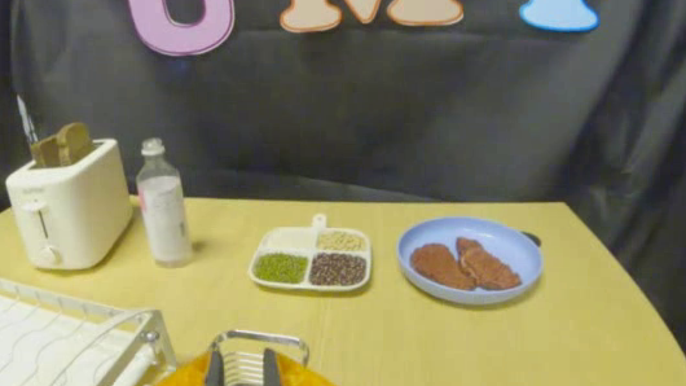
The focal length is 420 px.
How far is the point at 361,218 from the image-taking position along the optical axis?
65.6 cm

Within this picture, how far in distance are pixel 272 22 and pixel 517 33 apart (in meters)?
0.463

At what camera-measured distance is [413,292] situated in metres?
0.485

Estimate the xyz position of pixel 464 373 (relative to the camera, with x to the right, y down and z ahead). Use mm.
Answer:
(125, 193, 360)

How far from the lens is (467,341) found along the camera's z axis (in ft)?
1.318

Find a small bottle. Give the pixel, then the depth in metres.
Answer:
[163, 206], 0.489 metres

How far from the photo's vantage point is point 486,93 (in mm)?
733

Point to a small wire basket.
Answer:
(265, 340)

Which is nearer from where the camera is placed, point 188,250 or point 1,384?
point 1,384

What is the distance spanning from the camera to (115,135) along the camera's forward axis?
87.7 centimetres

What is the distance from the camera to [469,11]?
68.3 cm

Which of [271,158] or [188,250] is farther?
[271,158]

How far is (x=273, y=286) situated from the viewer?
1.594 feet

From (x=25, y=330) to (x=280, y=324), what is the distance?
29.9cm

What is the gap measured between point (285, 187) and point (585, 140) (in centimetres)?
62.6

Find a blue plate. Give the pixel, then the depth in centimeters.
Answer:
(469, 258), 52.3 centimeters

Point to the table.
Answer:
[561, 384]

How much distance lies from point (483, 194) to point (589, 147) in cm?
24.7

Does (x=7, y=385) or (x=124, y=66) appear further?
(x=124, y=66)

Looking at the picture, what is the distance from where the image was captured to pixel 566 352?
36.6cm

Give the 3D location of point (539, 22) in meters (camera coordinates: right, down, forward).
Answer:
(0.384, -0.350, 0.666)

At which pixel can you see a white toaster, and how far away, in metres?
(67, 210), 0.464 metres
